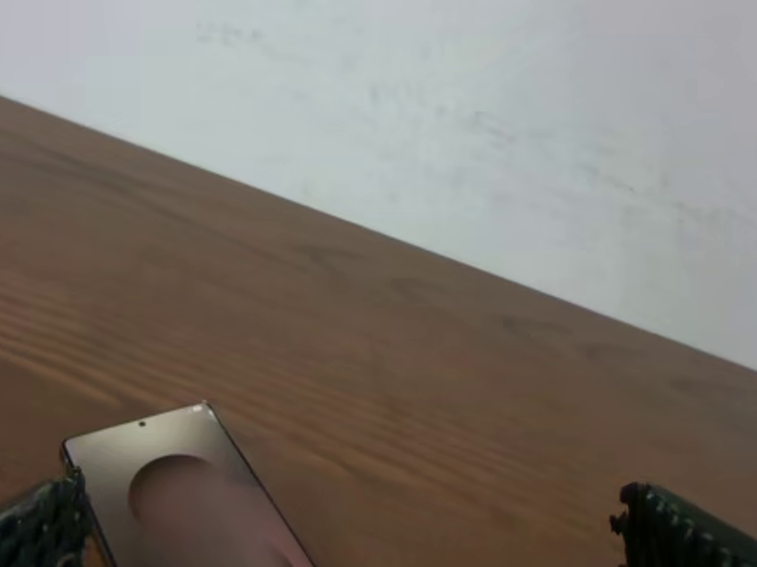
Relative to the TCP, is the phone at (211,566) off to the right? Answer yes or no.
No.
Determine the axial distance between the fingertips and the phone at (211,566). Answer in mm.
Approximately 100 millimetres.
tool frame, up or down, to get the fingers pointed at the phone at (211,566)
Down.
